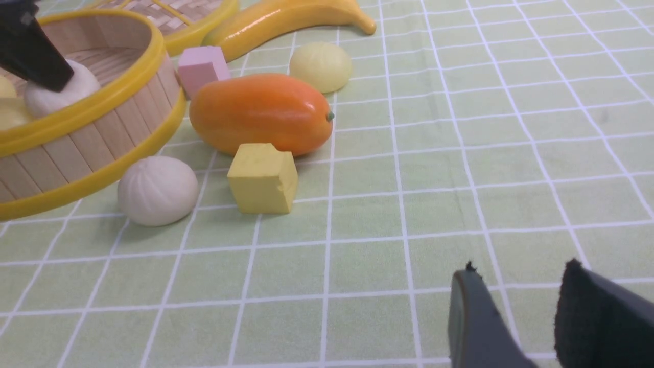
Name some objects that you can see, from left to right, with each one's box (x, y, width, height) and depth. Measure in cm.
1. pale yellow round object: [0, 98, 34, 33]; 35.5 cm
2. yellow wooden basket: [0, 9, 186, 211]; 33.3 cm
3. pink cube: [178, 46, 53, 53]; 41.5 cm
4. yellow block: [227, 144, 71, 70]; 29.3 cm

